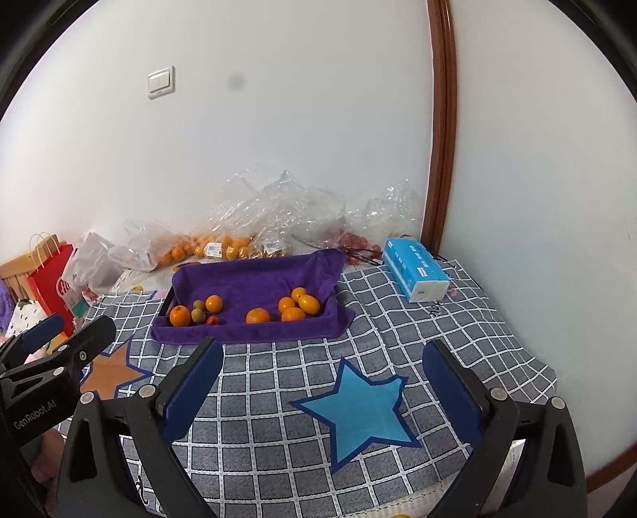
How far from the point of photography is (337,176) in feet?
2.127

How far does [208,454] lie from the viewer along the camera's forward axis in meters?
0.219

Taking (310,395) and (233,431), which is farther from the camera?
(310,395)

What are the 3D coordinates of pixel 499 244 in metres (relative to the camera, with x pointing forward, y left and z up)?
(0.469, -0.415, 0.066)

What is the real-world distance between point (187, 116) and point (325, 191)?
0.454 m

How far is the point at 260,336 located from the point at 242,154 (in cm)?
47.6

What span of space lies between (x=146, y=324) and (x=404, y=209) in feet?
2.239

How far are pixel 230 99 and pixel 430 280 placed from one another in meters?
0.647

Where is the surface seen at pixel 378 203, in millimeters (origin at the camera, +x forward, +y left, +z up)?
(640, -152, 188)

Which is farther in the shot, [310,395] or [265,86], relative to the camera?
[265,86]

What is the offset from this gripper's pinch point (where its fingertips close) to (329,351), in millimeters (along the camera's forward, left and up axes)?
(245, -10, -89)

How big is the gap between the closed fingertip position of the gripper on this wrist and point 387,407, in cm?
22.9

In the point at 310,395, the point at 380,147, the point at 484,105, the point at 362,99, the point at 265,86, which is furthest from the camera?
the point at 380,147

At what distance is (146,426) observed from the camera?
47mm

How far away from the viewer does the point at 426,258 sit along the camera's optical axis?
48.5cm

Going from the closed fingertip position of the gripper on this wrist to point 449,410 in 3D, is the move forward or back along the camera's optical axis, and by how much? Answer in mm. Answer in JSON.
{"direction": "back", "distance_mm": 52}

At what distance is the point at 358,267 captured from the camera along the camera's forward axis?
57.9cm

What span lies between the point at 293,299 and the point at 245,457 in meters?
0.286

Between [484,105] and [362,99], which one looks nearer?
[484,105]

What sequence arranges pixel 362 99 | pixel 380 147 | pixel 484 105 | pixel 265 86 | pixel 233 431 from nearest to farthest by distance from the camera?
pixel 233 431
pixel 484 105
pixel 265 86
pixel 362 99
pixel 380 147

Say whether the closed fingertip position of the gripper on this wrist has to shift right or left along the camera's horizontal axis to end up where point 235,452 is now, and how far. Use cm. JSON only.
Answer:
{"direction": "left", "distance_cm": 10.9}

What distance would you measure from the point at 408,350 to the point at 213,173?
24.95 inches

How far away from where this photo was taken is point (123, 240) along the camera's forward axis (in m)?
0.631

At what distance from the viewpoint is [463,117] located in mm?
493

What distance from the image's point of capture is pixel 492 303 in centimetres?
50.5

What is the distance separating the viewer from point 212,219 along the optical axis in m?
0.589

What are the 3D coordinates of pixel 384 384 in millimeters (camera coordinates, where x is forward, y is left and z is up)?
(315, -87, -160)
